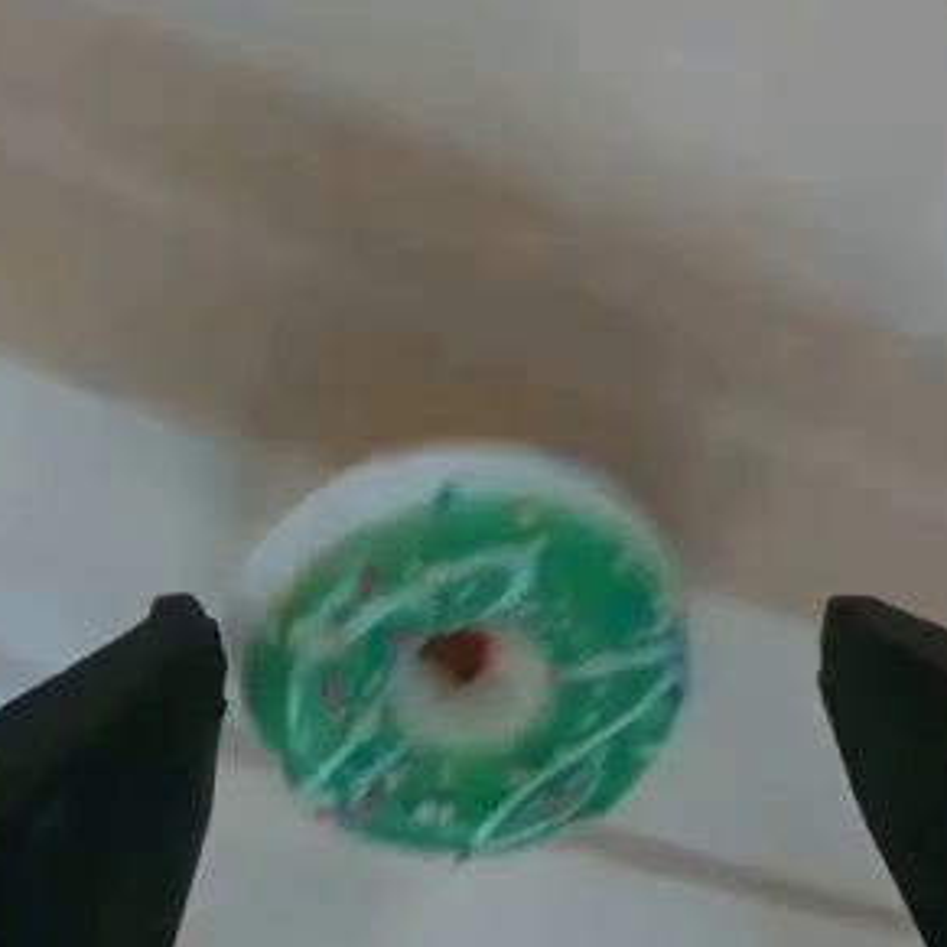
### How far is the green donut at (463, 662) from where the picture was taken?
0.110 m.

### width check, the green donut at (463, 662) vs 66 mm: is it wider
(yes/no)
No.

